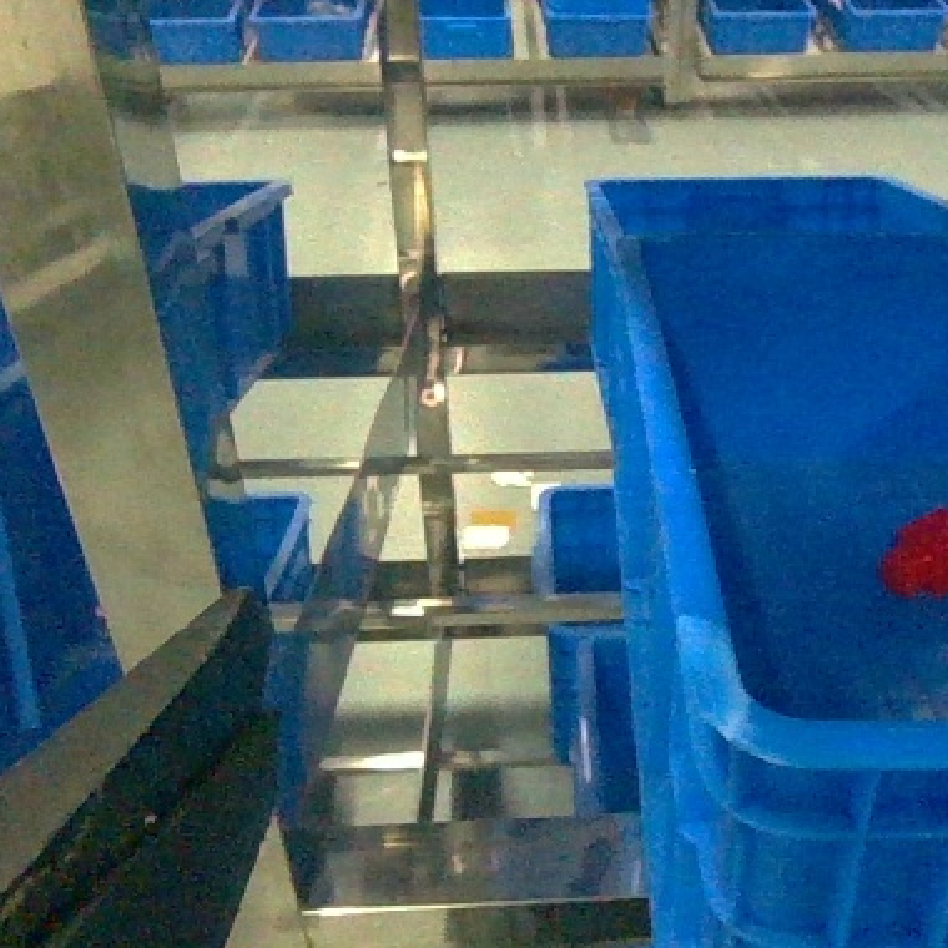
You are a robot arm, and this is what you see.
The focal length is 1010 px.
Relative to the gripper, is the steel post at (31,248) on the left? yes
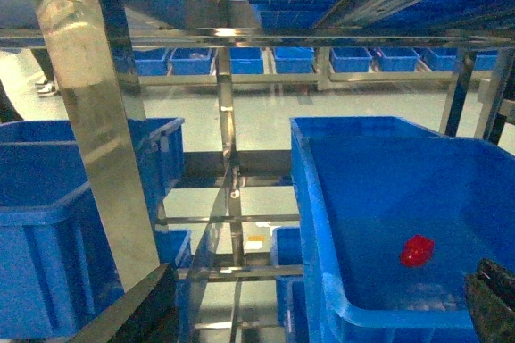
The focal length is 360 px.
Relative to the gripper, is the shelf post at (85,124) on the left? yes
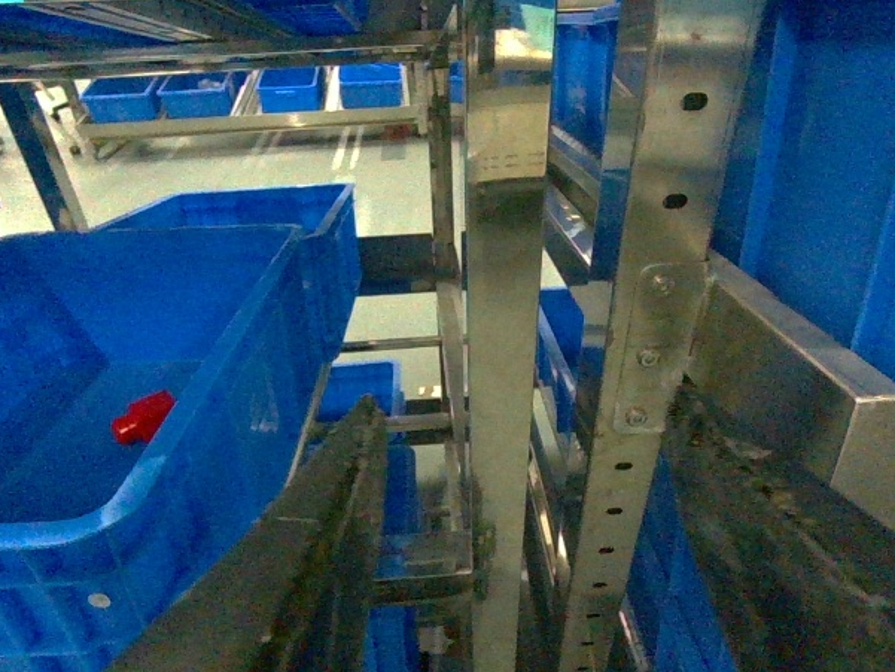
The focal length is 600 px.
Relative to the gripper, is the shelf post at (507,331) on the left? no
